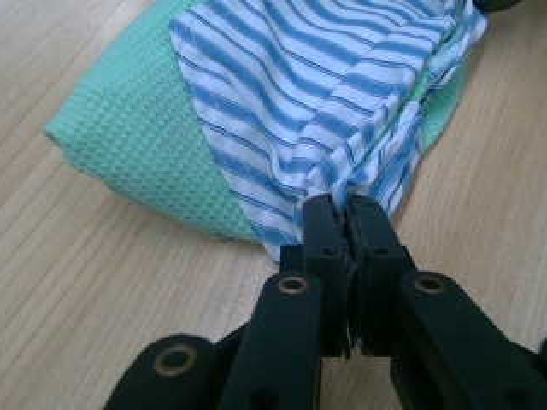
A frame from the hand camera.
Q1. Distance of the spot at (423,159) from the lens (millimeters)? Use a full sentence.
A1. From the lens, the spot at (423,159) is about 121 millimeters away.

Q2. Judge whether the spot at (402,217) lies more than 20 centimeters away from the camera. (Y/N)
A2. N

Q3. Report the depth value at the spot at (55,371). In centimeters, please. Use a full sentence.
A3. The spot at (55,371) has a depth from the camera of 11.6 centimeters.

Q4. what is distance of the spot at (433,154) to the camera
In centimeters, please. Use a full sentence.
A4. In this image, the depth of the spot at (433,154) is roughly 12.5 centimeters.

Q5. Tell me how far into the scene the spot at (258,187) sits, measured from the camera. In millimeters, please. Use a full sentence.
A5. The distance from the camera to the spot at (258,187) is 102 millimeters.

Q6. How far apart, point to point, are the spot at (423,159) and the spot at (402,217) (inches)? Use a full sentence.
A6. A straight line from the spot at (423,159) to the spot at (402,217) would be 0.9 inches long.

